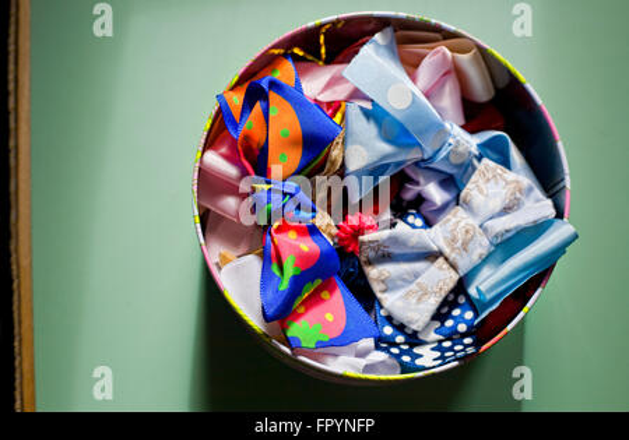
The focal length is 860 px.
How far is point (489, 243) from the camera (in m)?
0.48
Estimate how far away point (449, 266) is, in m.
0.48
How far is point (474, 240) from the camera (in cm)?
47.6
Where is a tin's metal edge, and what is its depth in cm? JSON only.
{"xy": [308, 361], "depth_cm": 44.6}
